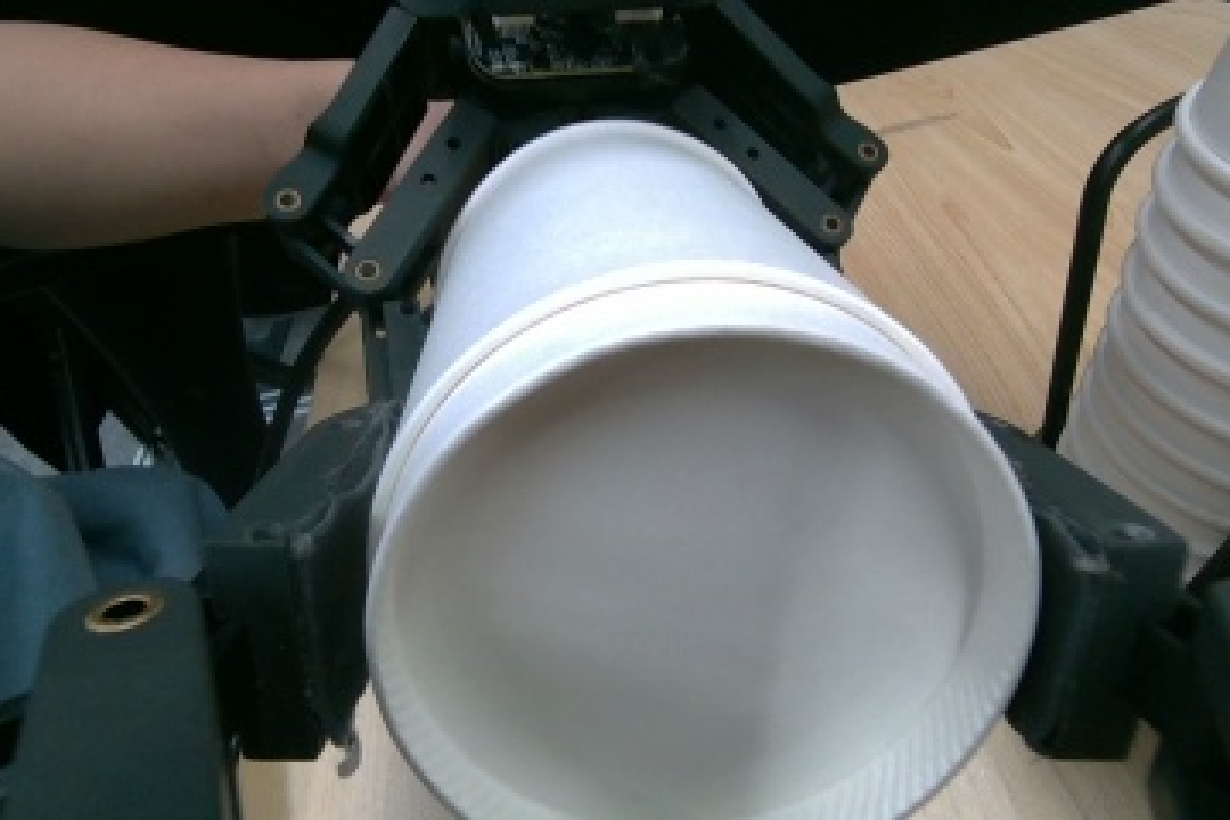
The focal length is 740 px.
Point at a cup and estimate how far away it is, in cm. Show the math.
Location: (702, 582)
Edges: (387, 468), (1006, 468)
Size in the image = 1006 - 387 = 619 px
Physical size: about 5.9 cm
Distance = focal length * physical size / size in the image = 740 * 5.9 / 619 = 7.1 cm
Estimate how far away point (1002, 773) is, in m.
0.207
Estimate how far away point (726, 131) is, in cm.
17.1
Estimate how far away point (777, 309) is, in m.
0.064
